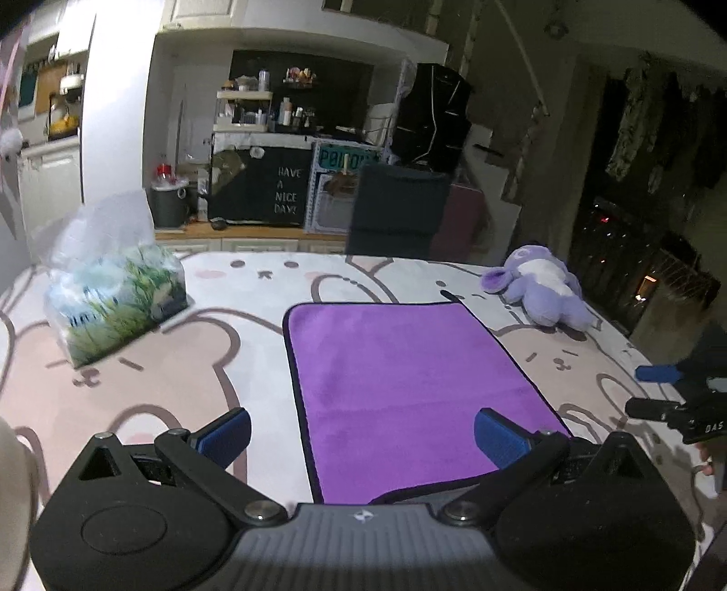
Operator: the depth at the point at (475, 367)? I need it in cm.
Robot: 40.7 cm
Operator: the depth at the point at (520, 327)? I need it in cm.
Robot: 52.6 cm
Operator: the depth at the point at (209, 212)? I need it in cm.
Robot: 188.1 cm
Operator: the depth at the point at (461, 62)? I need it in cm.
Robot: 156.2 cm
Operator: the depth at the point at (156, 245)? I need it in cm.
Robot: 35.6 cm
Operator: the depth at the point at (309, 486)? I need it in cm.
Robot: 24.6 cm
